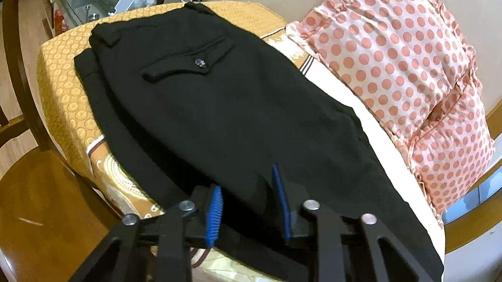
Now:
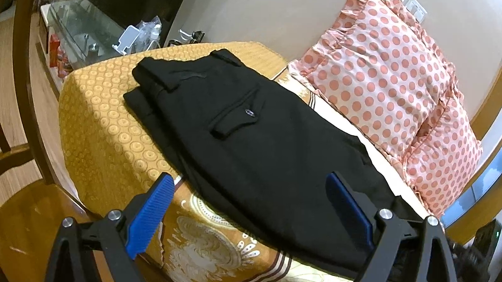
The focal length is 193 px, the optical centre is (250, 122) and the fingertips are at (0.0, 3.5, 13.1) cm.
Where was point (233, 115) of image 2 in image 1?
[173, 61]
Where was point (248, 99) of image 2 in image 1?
[205, 50]
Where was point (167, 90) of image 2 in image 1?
[108, 45]
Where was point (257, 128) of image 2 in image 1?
[206, 80]
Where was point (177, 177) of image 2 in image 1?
[100, 136]
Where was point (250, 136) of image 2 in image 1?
[194, 86]
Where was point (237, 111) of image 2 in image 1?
[180, 58]
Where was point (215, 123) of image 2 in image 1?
[148, 67]
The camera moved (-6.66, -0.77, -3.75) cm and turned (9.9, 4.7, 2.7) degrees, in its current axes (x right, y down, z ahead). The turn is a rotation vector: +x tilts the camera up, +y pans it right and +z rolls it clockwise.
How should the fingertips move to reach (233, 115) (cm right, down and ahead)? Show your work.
In image 1: (173, 61)
Lens distortion: too large to triangulate
Depth by eye ≈ 18.2 cm
Right of the camera = (x − centre x) × depth ÷ focal length = (233 − 250) × 18.2 ÷ 193 = -1.6 cm
Down from the camera = (y − centre y) × depth ÷ focal length = (115 − 122) × 18.2 ÷ 193 = -0.7 cm
Offset = (right, down, depth) − fingertips = (-1.6, -0.7, 18.2) − (0.0, 3.5, 13.1) = (-1.6, -4.2, 5.1) cm
If I closed now, would that point be between the fingertips? no
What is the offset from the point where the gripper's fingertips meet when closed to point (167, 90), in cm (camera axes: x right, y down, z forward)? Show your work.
In image 1: (108, 45)
Lens distortion: too large to triangulate
Depth by eye ≈ 15.4 cm
Right of the camera ≈ -7.1 cm
Down from the camera ≈ -2.8 cm
Offset = (right, down, depth) − fingertips = (-7.1, -2.8, 15.4) − (0.0, 3.5, 13.1) = (-7.1, -6.3, 2.3) cm
If I closed now, would that point be between the fingertips? no
